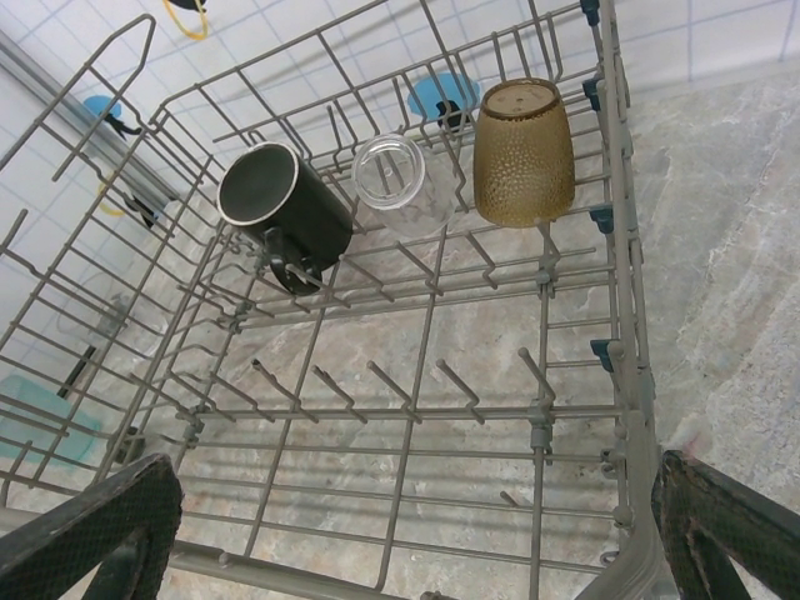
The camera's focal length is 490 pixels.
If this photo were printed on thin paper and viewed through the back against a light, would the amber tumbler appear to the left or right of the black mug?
Left
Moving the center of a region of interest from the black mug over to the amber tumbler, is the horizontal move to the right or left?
Right
